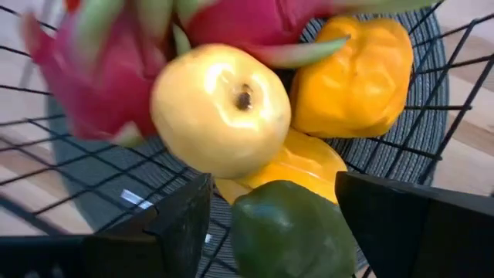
### Would moving the gripper 5 centimeters in its pointing direction leave it still before the yellow fruit at pixel (x=220, y=108)?
no

### Work out where to send the fingers, relative to themselves, to reach the green pepper at pixel (x=293, y=231). Tell me briefly.
Roughly 0.8 centimeters right, 2.2 centimeters down and 0.5 centimeters back.

### To have my jaws aim straight at the yellow fruit at pixel (x=220, y=108), which way in my camera view: up or down? Answer in a sentence.
Move up in the image.

